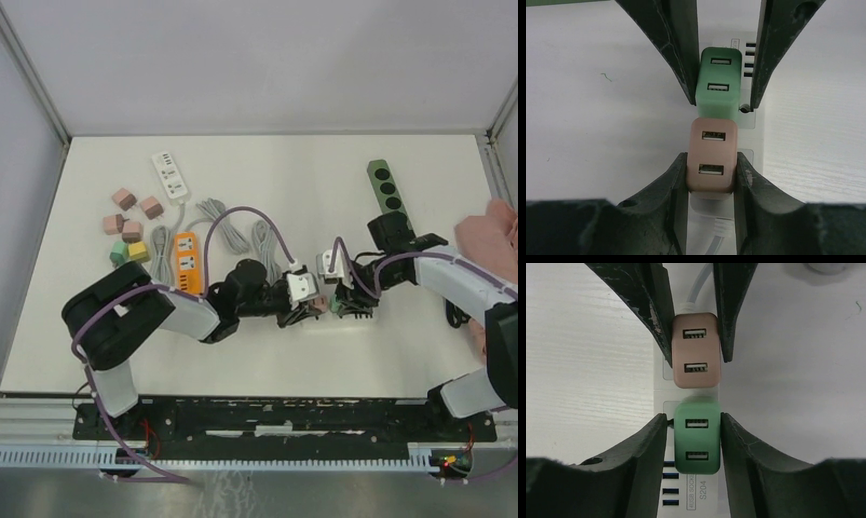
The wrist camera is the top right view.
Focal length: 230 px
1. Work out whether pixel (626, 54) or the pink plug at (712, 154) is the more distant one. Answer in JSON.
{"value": "pixel (626, 54)"}
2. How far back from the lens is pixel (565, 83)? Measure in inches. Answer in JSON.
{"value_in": 9.8}
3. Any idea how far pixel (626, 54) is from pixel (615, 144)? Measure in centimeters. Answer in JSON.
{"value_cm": 10.2}
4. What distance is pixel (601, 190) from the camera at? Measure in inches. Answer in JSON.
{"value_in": 7.8}
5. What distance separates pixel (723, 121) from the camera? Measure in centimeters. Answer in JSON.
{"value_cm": 12.3}
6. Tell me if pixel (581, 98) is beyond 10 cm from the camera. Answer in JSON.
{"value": true}
